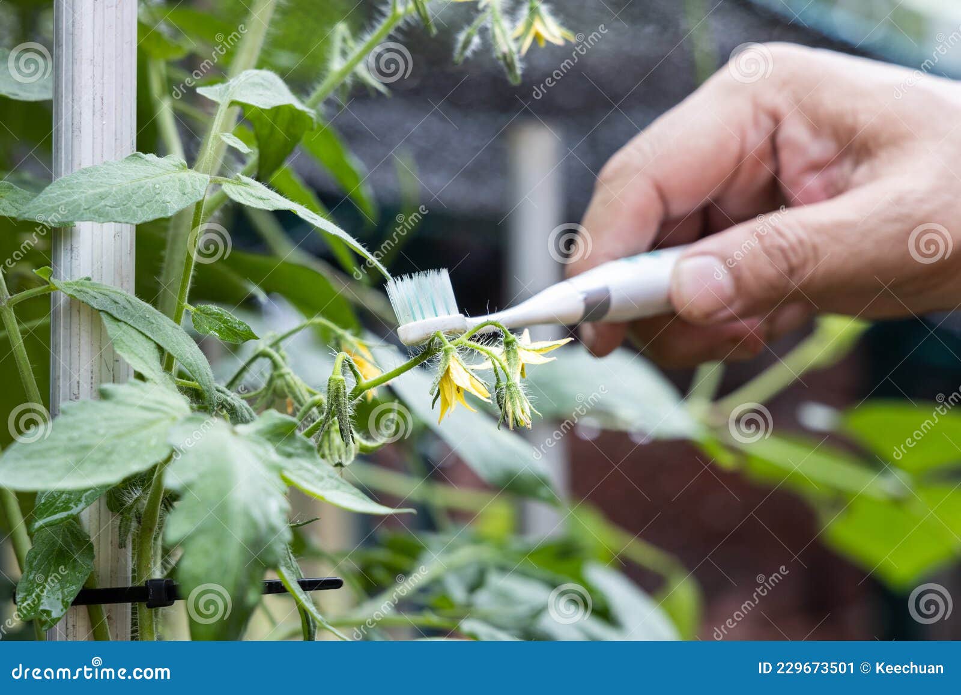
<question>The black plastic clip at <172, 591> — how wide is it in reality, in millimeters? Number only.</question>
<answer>6</answer>
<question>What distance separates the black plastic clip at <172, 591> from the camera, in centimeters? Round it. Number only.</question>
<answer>30</answer>
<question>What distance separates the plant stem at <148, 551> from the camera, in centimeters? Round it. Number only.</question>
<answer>32</answer>
